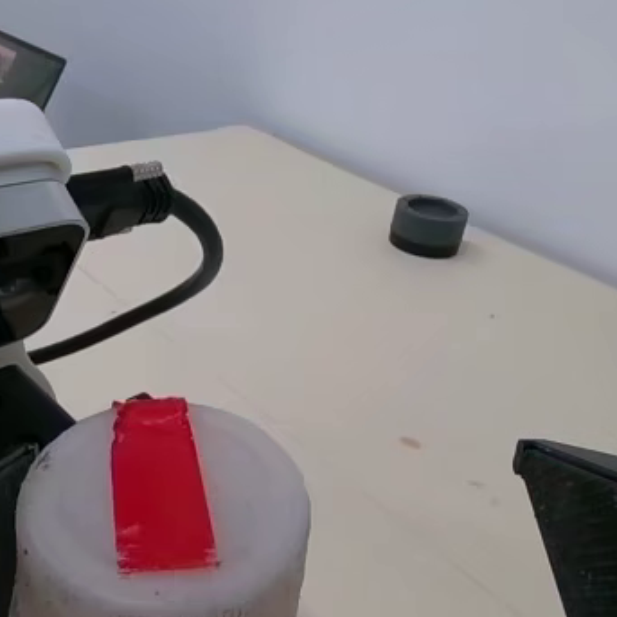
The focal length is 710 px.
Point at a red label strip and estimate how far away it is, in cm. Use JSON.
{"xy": [164, 533], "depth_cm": 8.8}
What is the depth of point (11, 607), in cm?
10.1
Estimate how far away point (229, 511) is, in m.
0.092
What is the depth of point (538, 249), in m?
0.687
